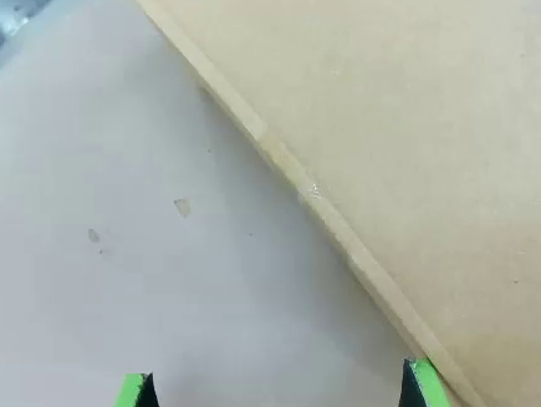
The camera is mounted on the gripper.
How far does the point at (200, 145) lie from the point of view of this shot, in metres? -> 0.261 metres
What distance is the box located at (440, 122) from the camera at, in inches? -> 4.8 inches
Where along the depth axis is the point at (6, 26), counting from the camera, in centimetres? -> 138.4 centimetres
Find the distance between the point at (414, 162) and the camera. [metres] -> 0.127 metres
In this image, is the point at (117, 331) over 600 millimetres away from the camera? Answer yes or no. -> no
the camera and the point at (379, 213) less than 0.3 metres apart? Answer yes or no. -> yes
